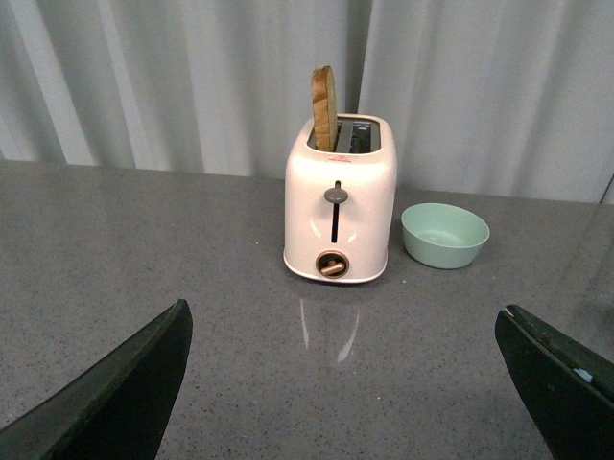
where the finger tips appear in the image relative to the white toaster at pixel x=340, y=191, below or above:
below
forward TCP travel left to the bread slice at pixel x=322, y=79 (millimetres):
396
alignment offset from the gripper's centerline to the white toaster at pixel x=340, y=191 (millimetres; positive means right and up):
26, -87
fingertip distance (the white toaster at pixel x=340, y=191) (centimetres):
30
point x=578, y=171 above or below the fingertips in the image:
above
